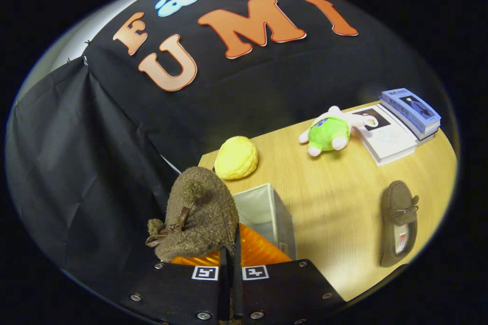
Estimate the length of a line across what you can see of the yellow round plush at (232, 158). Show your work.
True size ≈ 14.9 cm
Opposite edges: (214, 163), (257, 152)
Apparent size = √((257 − 214)² + (163 − 152)²) = 44 px
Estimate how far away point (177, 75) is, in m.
0.62
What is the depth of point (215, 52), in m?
0.51
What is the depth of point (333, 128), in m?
0.34
